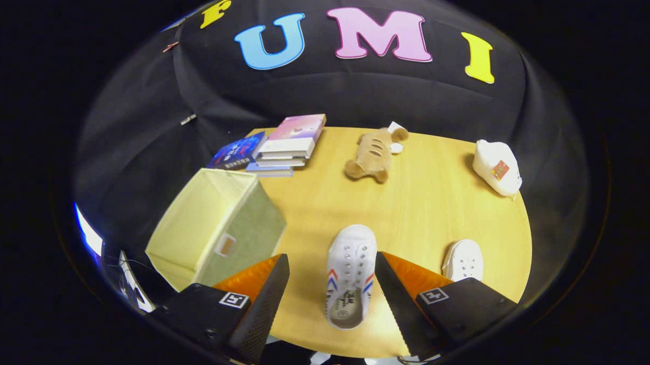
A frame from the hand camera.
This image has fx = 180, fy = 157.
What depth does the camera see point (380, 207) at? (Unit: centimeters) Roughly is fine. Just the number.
39
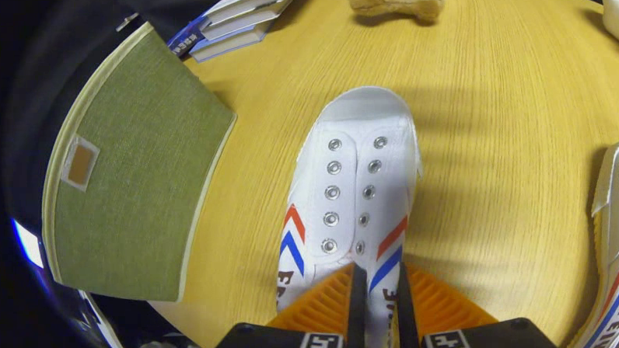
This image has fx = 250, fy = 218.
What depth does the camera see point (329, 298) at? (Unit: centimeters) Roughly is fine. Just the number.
11
